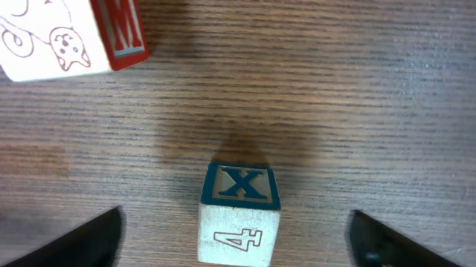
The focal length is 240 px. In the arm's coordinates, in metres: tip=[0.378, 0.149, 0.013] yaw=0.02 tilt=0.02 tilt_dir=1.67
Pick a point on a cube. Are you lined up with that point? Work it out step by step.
Cube: at (240, 203)
Going straight down, the gripper lands at: (235, 221)
Error right in the picture ≈ 0.002 m
Error up in the picture ≈ 0.012 m
Picture right, in the arm's axes = (cos(yaw), sin(yaw)) = (cos(0.02), sin(0.02)) = (1.000, 0.020)
Picture up, in the arm's axes = (-sin(yaw), cos(yaw)) = (-0.020, 1.000)
Move = error right × picture right + error up × picture up = 0.002 × (1.000, 0.020) + 0.012 × (-0.020, 1.000) = (0.002, 0.012) m
New position = tip + move = (0.378, 0.149) + (0.002, 0.012) = (0.380, 0.161) m
Length of the move = √(0.002² + 0.012²) = 0.012 m
Lined up (within 0.02 m)? 0.012 < 0.02, so yes
